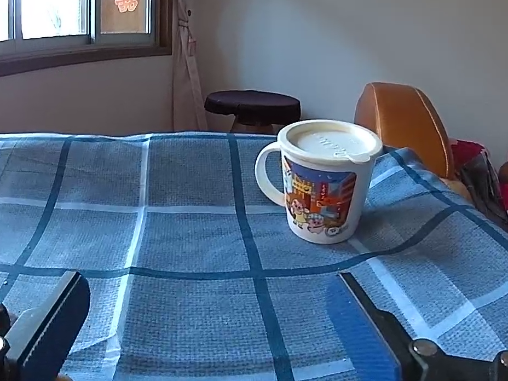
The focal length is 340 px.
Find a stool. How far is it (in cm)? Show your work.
Pixel: (258, 111)
Endpoints: (205, 109), (300, 114)
Apparent size = sqrt((300 - 205)^2 + (114 - 109)^2) = 95 px
True size ≈ 57.5 cm
Depth = focal length * true size / apparent size = 340 * 57.5 / 95 = 205.8 cm
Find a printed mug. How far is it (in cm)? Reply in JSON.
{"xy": [328, 158], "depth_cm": 25.7}
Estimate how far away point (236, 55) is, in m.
2.366
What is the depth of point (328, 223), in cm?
29.0
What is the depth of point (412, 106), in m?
1.051
